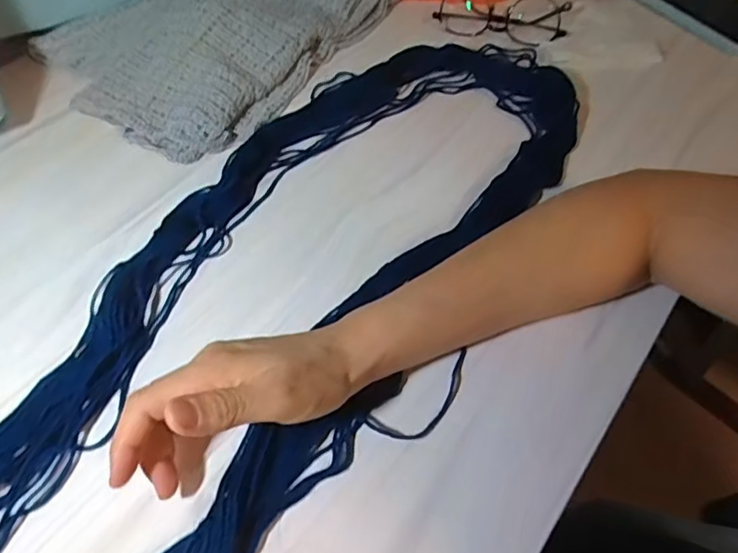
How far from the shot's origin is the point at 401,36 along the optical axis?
589mm

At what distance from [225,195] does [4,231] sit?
0.544 feet

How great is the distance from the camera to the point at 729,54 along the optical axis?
0.536 m

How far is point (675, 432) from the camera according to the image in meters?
1.063

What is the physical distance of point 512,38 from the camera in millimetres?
547

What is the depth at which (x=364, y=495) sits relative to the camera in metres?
0.302

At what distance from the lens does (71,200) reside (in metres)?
0.446

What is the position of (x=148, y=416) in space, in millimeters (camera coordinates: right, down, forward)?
(-104, 67, 267)

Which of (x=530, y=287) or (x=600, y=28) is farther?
(x=600, y=28)

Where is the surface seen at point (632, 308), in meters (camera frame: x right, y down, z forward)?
(0.175, 0.022, 0.353)

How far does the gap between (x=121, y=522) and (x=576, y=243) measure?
30.2 cm

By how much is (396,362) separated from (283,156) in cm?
22.7

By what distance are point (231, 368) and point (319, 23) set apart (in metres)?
0.387

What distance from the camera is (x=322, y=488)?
303mm

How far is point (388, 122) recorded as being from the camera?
0.487 metres

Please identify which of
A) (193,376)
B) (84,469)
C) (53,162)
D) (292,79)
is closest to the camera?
(193,376)

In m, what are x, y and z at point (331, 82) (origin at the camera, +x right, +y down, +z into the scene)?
(-0.034, -0.181, 0.521)

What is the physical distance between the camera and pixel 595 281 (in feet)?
1.072

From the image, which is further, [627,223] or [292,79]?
[292,79]

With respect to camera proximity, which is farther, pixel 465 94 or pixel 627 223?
pixel 465 94

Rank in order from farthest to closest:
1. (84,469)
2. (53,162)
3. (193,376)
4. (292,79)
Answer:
(292,79) → (53,162) → (84,469) → (193,376)

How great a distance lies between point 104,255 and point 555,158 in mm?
361

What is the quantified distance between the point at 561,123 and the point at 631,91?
0.097 metres
